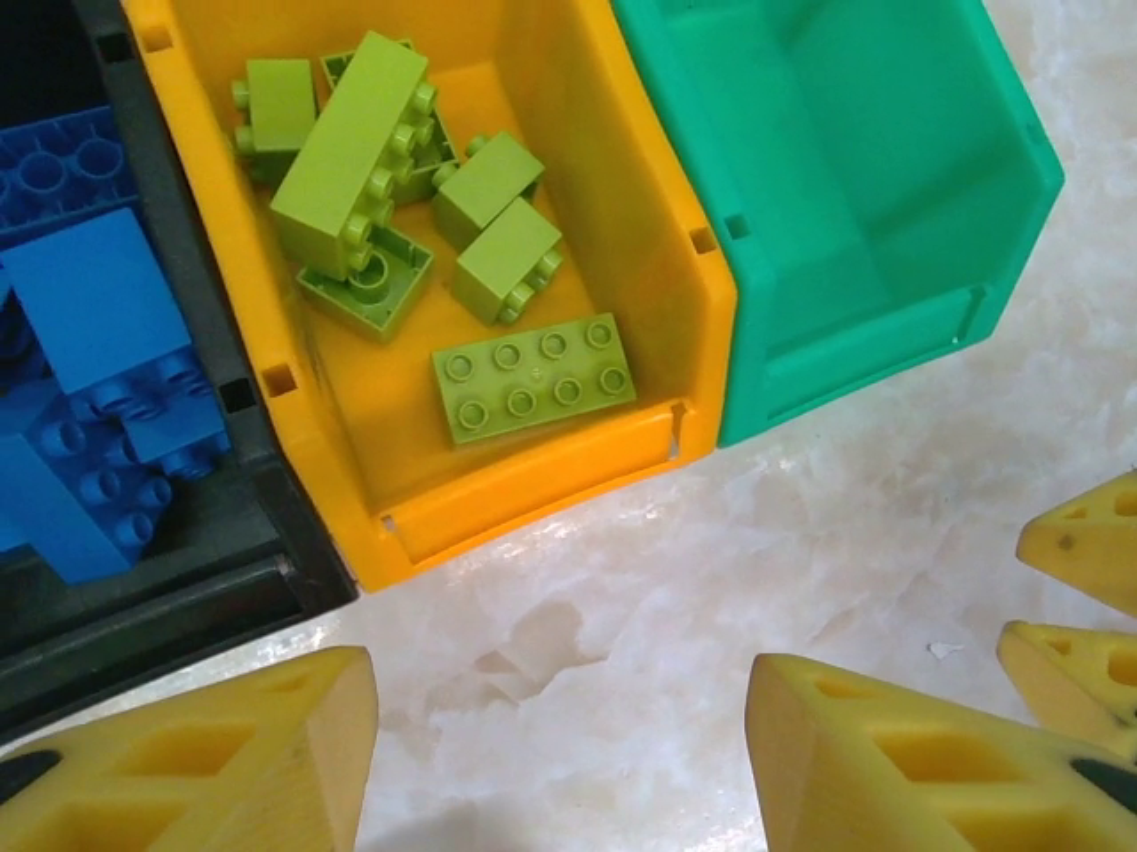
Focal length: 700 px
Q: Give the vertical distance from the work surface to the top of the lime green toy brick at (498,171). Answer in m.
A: 0.035 metres.
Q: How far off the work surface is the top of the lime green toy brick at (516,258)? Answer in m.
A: 0.035 metres.
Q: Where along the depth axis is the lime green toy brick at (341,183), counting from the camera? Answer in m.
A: 0.189 metres.
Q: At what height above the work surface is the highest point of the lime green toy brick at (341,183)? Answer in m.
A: 0.062 metres.
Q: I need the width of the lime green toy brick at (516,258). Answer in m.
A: 0.040 metres.
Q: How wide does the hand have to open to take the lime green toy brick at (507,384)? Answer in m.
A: 0.031 metres.
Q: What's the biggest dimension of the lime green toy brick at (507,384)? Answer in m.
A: 0.063 metres.
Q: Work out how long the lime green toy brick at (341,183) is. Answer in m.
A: 0.069 metres.
